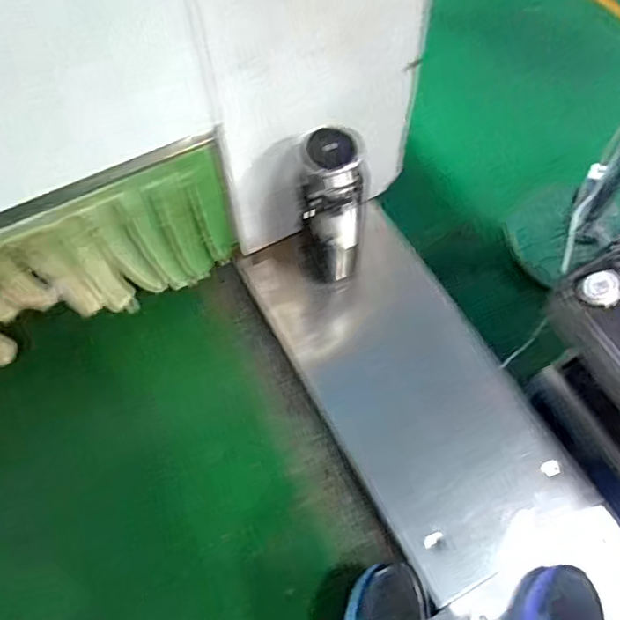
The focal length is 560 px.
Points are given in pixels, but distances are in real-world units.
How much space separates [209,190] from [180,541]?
0.445 metres

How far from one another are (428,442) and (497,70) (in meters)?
1.643

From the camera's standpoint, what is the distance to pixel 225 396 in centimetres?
78.9

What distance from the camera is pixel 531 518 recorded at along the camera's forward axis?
0.673 m

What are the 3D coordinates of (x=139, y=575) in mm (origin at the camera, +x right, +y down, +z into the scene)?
(-216, 337, 714)

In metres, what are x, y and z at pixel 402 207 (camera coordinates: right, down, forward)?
(0.341, -0.381, 2.090)

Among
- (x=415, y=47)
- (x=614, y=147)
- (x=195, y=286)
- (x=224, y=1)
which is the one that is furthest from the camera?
(x=614, y=147)

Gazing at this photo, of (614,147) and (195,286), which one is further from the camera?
(614,147)

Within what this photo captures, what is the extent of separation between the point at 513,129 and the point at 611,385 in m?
1.508

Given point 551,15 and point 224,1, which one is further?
point 551,15

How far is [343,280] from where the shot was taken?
83.4 centimetres

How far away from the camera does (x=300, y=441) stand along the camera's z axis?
0.742 m

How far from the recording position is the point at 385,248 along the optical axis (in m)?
0.831

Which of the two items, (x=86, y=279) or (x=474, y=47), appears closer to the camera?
(x=86, y=279)

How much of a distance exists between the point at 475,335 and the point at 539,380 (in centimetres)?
15.1

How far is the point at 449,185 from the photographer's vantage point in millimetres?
2006

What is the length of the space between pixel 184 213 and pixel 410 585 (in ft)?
1.672

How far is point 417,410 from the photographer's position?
2.487ft

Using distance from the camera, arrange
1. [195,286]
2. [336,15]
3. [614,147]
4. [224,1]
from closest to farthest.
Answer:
[224,1]
[336,15]
[195,286]
[614,147]

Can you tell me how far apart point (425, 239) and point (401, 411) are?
138.1 centimetres

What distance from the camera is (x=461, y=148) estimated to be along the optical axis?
2037 millimetres

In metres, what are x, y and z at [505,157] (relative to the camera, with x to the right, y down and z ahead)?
(0.662, -0.518, 1.911)

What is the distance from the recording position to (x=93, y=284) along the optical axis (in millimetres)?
732
